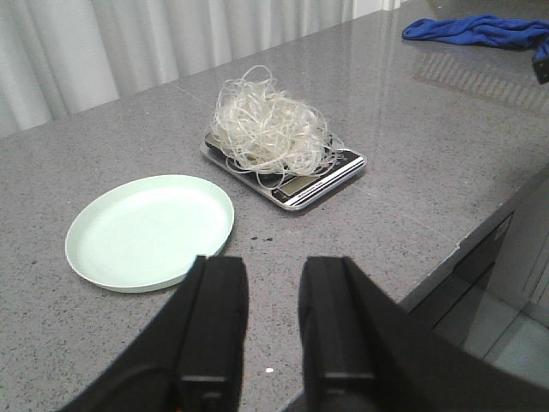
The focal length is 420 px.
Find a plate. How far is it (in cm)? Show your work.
Location: (138, 238)
Edge pixels: (69, 261), (231, 206)
Apparent size = √((231 − 69)² + (261 − 206)²) = 171 px
True size ≈ 17.8 cm
Depth = focal length × true size / apparent size = 420 × 17.8 / 171 = 43.7 cm
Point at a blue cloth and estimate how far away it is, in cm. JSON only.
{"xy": [485, 29], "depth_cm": 92.5}
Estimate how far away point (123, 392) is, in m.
0.065
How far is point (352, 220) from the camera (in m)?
0.489
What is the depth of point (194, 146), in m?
0.644
